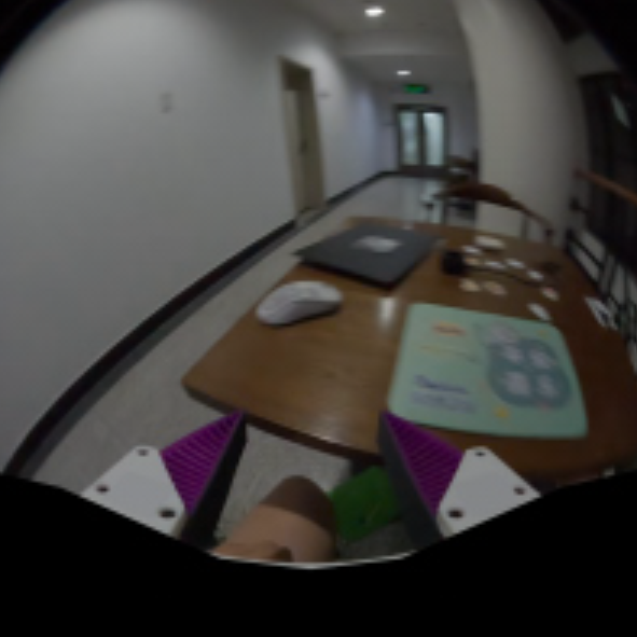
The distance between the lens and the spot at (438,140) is 217.3 in.
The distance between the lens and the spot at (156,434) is 42.0 in.
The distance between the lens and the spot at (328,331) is 15.5 in.
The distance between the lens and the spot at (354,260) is 22.1 in.
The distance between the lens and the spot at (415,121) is 215.4 in.
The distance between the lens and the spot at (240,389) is 12.4 in.
